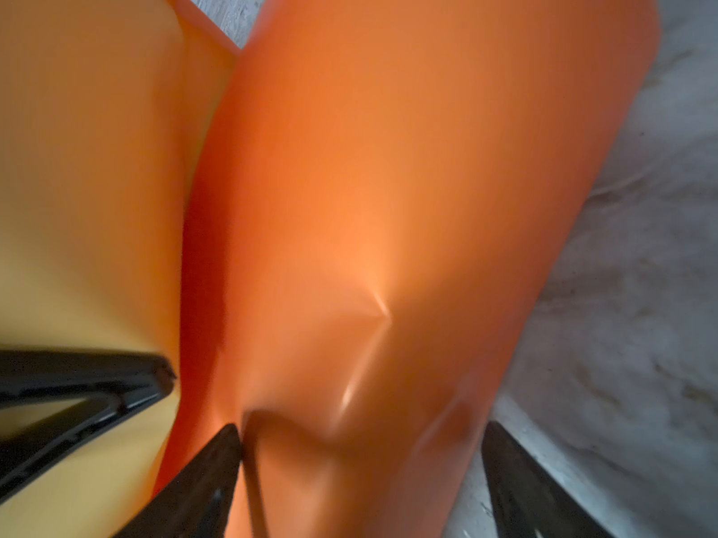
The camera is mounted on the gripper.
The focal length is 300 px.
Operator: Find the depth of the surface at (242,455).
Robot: 9.2 cm
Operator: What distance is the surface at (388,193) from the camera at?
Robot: 6.2 cm
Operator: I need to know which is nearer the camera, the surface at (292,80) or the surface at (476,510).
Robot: the surface at (292,80)
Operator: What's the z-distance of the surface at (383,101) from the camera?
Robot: 6.1 cm
